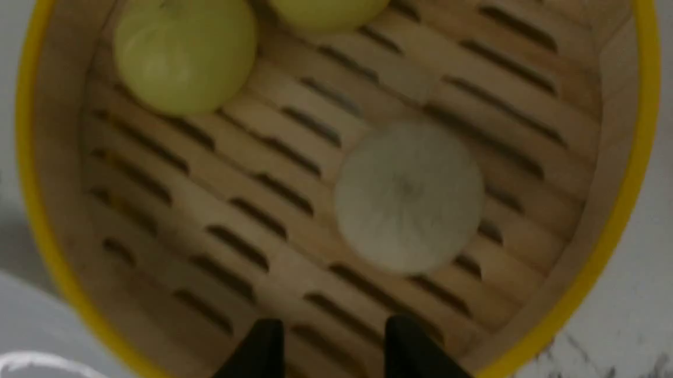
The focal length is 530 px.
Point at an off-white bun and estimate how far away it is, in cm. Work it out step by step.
Position in the image: (408, 191)
Opposite edges: (357, 148), (464, 246)
Apparent size = √((464 − 357)² + (246 − 148)²) = 145 px
Real size ≈ 5.5 cm
Distance = focal length × real size ÷ apparent size = 530 × 5.5 ÷ 145 = 20.1 cm
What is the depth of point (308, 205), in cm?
21.6
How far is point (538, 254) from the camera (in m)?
0.192
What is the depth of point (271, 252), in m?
0.213
